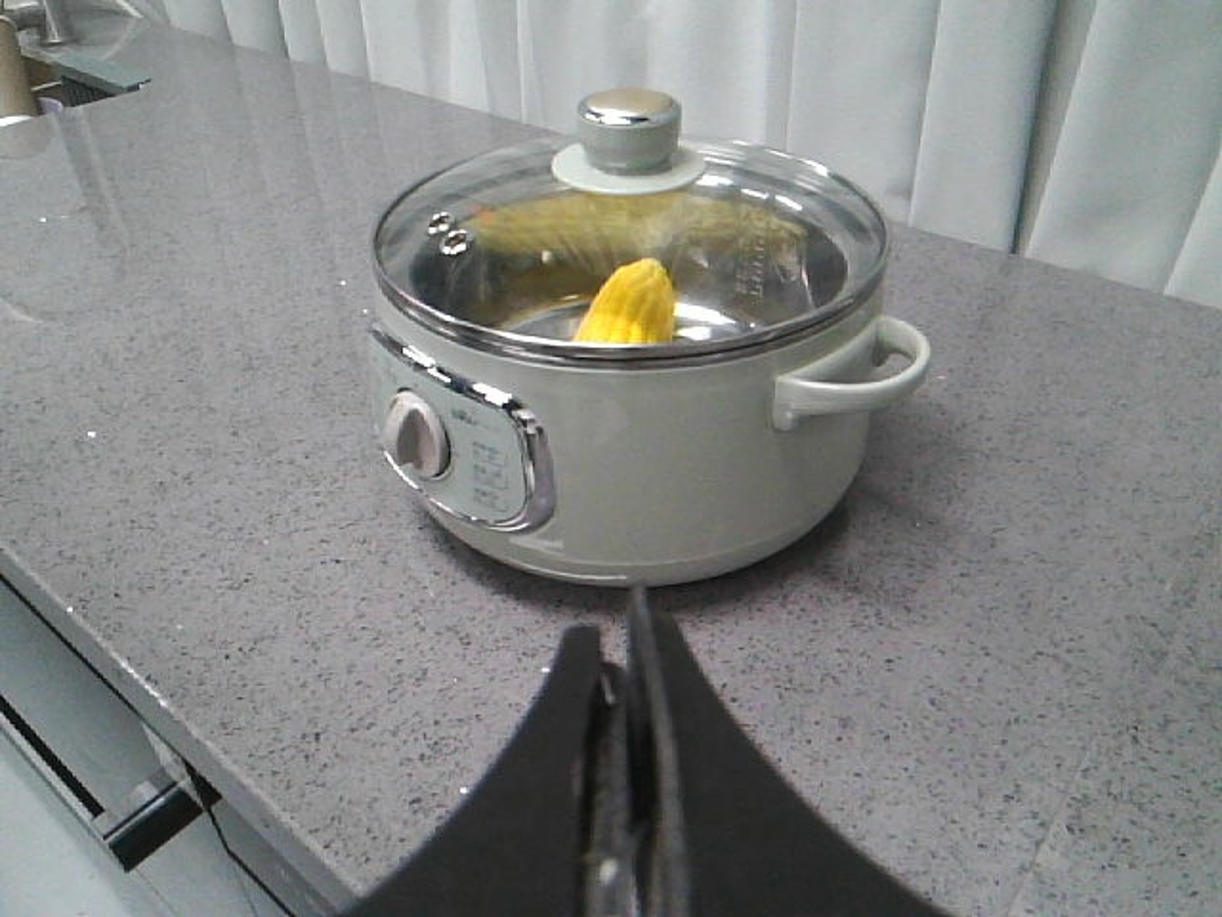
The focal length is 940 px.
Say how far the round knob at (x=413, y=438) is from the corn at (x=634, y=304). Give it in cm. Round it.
14 centimetres
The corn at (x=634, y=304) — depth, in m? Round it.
0.48 metres
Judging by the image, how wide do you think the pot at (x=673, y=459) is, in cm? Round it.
25 centimetres
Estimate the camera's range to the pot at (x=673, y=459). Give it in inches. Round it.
15 inches
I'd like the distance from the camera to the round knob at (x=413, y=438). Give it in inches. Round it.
16 inches
